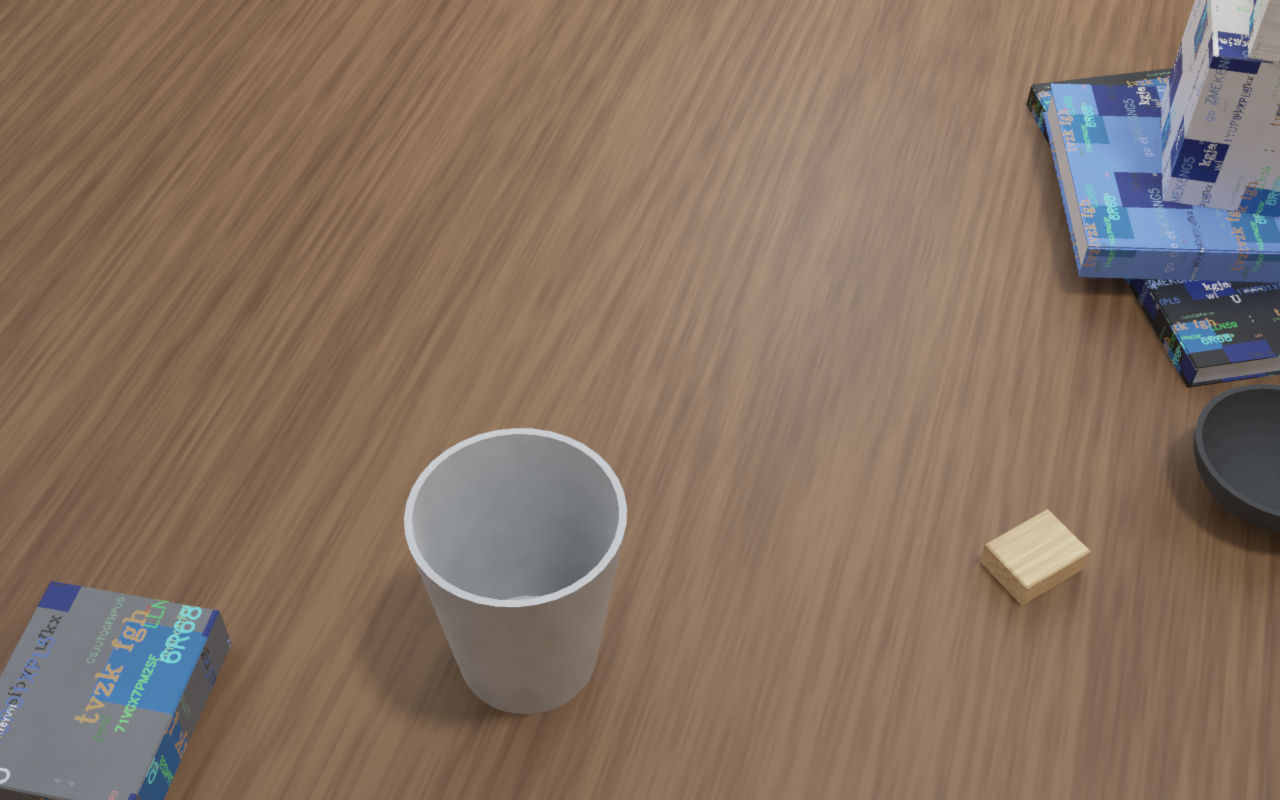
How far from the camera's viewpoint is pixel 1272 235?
0.801m

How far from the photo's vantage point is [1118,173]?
0.832m

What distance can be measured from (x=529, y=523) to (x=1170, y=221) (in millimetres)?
389

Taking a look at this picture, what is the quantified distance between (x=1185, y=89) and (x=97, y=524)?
59.1cm

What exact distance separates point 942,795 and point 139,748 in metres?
0.326

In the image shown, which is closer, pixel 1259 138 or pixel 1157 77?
pixel 1259 138

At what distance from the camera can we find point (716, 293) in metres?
0.821

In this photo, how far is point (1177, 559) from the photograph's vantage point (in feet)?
2.327

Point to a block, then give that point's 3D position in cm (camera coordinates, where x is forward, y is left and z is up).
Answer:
(1034,556), at (69.2, -17.8, -7.1)

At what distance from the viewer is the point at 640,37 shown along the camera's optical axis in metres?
0.971

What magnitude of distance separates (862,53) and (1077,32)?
14.2 centimetres

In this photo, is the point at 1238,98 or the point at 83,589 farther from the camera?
the point at 1238,98

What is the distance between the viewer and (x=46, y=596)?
2.157 ft

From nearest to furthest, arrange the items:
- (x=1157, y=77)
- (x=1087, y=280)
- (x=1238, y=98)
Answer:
1. (x=1238, y=98)
2. (x=1087, y=280)
3. (x=1157, y=77)

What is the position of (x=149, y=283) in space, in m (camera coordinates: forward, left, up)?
(0.822, 0.264, 0.063)

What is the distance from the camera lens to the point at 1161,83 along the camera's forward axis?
0.919m

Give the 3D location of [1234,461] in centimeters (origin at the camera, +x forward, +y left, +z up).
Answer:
(74.3, -28.9, -3.0)

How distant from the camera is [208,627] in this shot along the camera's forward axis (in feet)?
2.126
